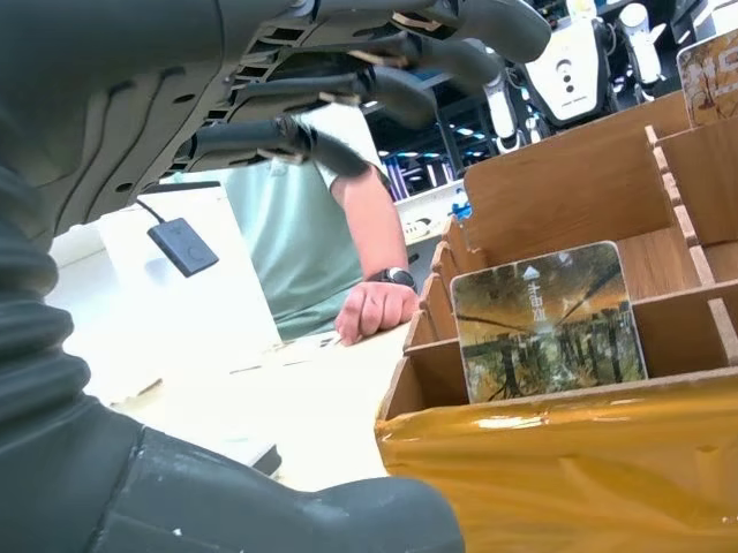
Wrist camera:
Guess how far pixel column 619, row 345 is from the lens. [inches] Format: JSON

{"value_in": 5.4}

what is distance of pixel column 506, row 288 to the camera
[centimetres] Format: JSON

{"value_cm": 15.6}

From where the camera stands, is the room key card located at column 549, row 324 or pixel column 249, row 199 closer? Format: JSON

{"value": "room key card located at column 549, row 324"}

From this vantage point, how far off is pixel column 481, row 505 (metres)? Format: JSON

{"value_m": 0.141}

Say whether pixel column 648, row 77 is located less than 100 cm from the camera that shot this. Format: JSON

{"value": false}

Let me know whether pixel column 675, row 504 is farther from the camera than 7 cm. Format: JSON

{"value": true}

